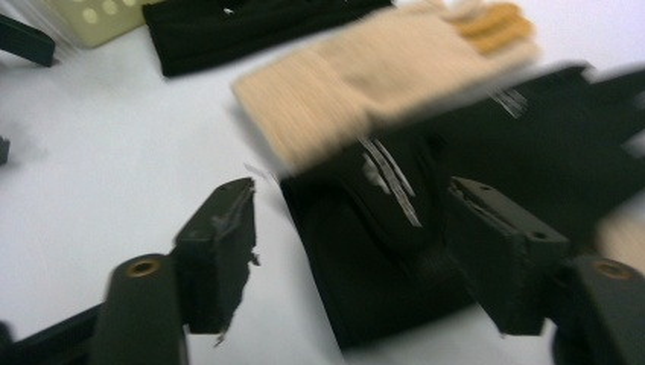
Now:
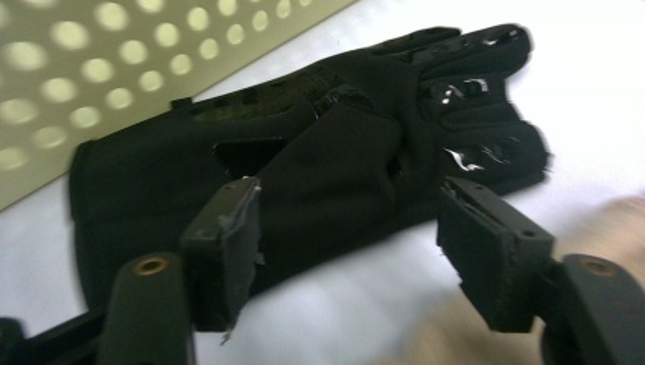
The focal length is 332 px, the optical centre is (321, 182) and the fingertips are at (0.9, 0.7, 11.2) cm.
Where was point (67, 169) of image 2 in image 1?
[145, 21]
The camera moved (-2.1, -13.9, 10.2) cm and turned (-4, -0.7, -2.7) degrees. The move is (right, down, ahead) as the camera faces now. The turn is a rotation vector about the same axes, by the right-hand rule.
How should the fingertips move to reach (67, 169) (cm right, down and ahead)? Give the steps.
Same point in image 1: (145, 21)
Lens distortion: small
Without the rotation = (145, 21) rotated by (4, 0.7, 2.7) degrees = (152, -16)
Disparity in y = -16 - 169 = -185 px
Pixels from centre = -16 - 182 = -198 px
Depth = (focal length · move down - pixels from centre · move ahead) / disparity = (332 · (-13.9) - (-198) · 10.2) / (-185) = (-4614.8 - (-2019.6)) / (-185) = -2595.2 / (-185) = 14.0 cm
Right of the camera = (x - centre x) · depth / focal length = (67 - 321) · 14.0 / 332 = -10.7 cm
Down from the camera = (y - centre y) · depth / focal length = (169 - 182) · 14.0 / 332 = -0.5 cm
Offset = (right, down, depth) - fingertips = (-10.7, -0.5, 14.0) - (0.9, 0.7, 11.2) = (-11.6, -1.2, 2.8) cm
Between the fingers? no
